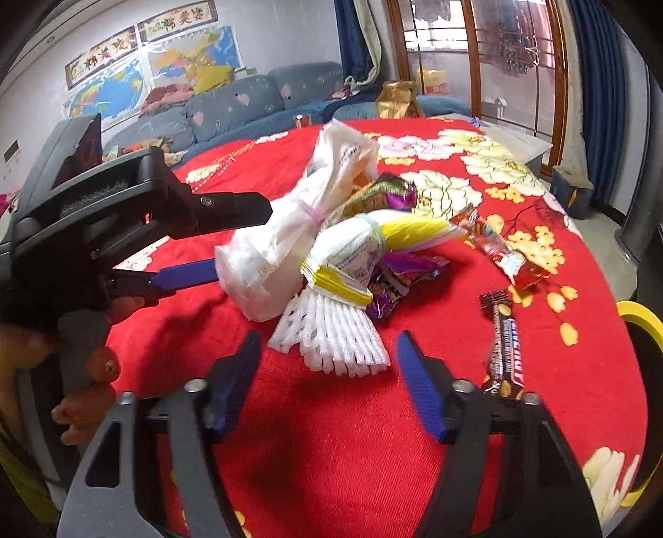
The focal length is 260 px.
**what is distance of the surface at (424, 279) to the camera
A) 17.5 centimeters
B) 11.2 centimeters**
A

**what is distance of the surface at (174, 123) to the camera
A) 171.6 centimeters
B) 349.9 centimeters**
A

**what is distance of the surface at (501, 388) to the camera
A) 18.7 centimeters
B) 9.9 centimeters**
B

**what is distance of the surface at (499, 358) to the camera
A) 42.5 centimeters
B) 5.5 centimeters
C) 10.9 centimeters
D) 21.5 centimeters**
C

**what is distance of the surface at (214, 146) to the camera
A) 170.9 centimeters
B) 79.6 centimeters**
A

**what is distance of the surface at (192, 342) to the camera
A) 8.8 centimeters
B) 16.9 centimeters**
B

